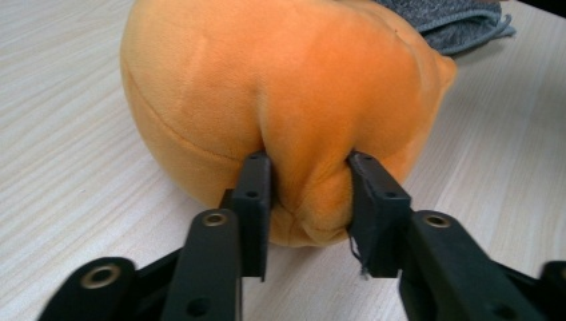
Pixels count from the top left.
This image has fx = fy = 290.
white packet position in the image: can't see any white packet
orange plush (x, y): (287, 100)
